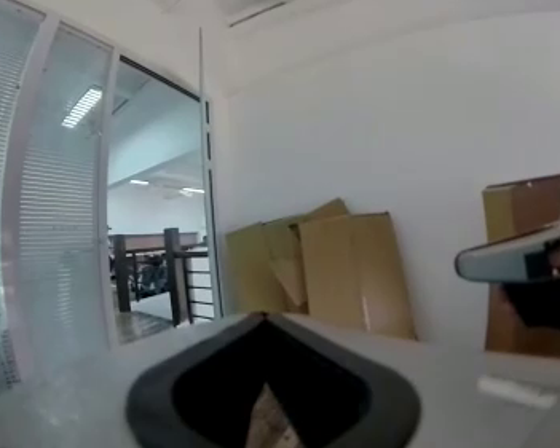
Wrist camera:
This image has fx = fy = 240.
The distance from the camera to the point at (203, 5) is one hundred seventy-one centimetres.
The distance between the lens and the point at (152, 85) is one hundred twenty-nine centimetres.
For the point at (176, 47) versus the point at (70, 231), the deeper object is the point at (176, 47).
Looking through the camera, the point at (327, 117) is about one hundred sixty-two centimetres away.
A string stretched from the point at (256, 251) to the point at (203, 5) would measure two hundred thirty-nine centimetres.
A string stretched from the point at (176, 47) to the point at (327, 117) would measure one hundred twenty-eight centimetres.
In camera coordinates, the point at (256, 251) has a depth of one hundred sixty centimetres.
